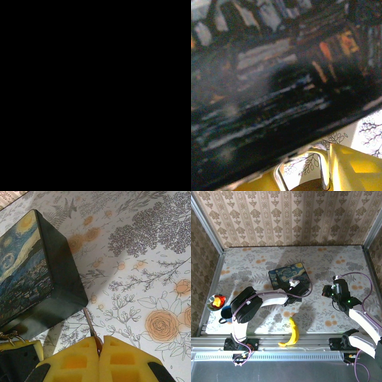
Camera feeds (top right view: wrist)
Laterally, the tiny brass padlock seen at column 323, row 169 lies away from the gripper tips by 1.1 centimeters right.
